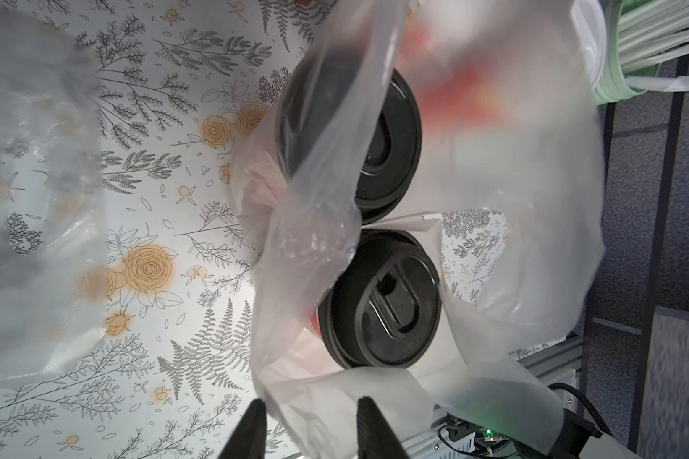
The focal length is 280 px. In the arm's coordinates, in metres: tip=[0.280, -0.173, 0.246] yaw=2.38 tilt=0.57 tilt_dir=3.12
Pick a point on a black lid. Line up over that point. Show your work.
Black lid: pixel (381, 308)
Going straight down, the gripper lands at: (216, 281)
Gap right in the image ≈ 0.064 m
Gap up in the image ≈ 0.014 m (as if seen from straight overhead; perspective puts the point's pixel below the landing spot)
Image right, in the arm's axes = (cos(yaw), sin(yaw)) = (cos(2.38), sin(2.38)) = (-0.724, 0.690)
Image up, in the arm's axes = (-sin(yaw), cos(yaw)) = (-0.690, -0.724)
Move = gap right * image right + gap up * image up = 0.064 * (-0.724, 0.690) + 0.014 * (-0.690, -0.724) = (-0.056, 0.034) m
Target = tip + move = (0.280, -0.173) + (-0.056, 0.034) = (0.224, -0.139) m
Length of the move = sqrt((-0.056)^2 + 0.034^2) = 0.066 m
Lined up already (within 0.02 m)? 0.066 >= 0.02, so no
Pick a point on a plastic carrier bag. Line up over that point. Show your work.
Plastic carrier bag: pixel (3, 249)
Going straight down, the gripper lands at: (216, 281)
Gap right in the image ≈ -0.165 m
Gap up in the image ≈ 0.040 m
Image right, in the arm's axes = (cos(yaw), sin(yaw)) = (cos(2.38), sin(2.38)) = (-0.724, 0.690)
Image up, in the arm's axes = (-sin(yaw), cos(yaw)) = (-0.690, -0.724)
Move = gap right * image right + gap up * image up = -0.165 * (-0.724, 0.690) + 0.040 * (-0.690, -0.724) = (0.092, -0.143) m
Target = tip + move = (0.280, -0.173) + (0.092, -0.143) = (0.372, -0.316) m
Length of the move = sqrt(0.092^2 + (-0.143)^2) = 0.170 m
Lined up already (within 0.02 m)? 0.170 >= 0.02, so no
